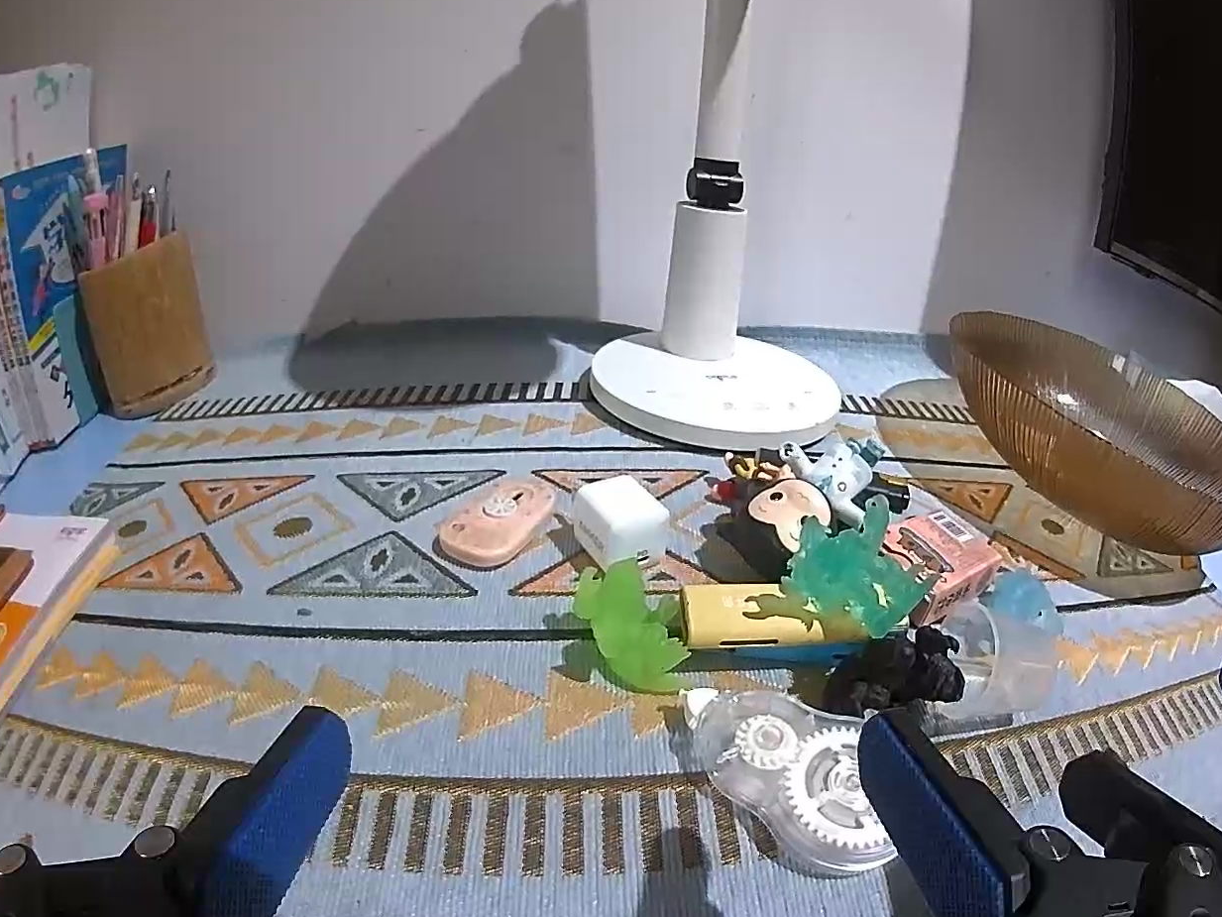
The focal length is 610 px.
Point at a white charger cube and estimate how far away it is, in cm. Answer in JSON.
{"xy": [619, 520], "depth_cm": 22.2}
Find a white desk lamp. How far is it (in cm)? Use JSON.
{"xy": [692, 382], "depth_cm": 34.9}
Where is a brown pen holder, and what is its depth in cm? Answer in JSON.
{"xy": [141, 301], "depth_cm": 31.1}
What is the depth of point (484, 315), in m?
0.436
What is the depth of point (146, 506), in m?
0.262
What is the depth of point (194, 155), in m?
0.324
